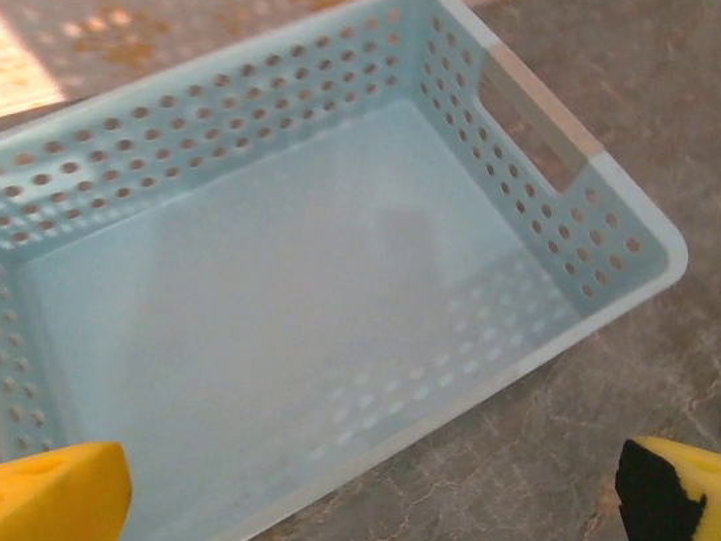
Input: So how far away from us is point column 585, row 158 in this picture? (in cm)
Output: Approx. 23.4 centimeters
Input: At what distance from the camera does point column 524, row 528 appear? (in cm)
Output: Approx. 24.3 centimeters
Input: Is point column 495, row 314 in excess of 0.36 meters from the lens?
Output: No
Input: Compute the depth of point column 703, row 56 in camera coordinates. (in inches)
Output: Approx. 14.7 inches
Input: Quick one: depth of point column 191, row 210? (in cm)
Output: Approx. 31.8 centimeters
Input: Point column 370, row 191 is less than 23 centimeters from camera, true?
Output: No
